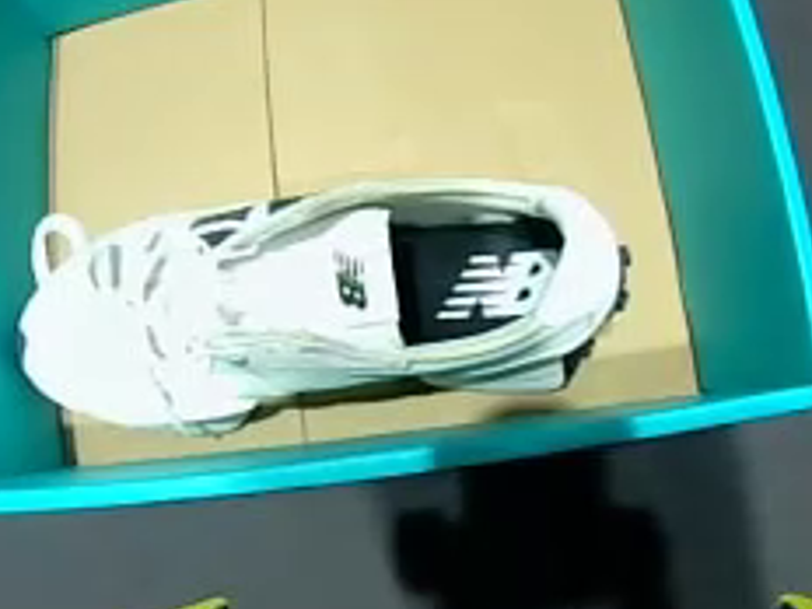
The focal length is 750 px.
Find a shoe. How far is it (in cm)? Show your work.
Location: (190, 320)
Endpoints: (312, 199), (331, 390)
Apparent span = √((331 - 312)² + (390 - 199)²) = 192 px
Actual span ≈ 7.5 cm
Depth = focal length · actual span / apparent span = 750 · 7.5 / 192 = 29.3 cm
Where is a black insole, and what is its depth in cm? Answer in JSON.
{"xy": [470, 278], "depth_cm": 34.1}
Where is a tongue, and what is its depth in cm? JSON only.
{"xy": [330, 278], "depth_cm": 27.5}
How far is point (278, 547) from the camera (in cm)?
37.1
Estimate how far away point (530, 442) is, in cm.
24.6
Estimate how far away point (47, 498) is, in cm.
23.0
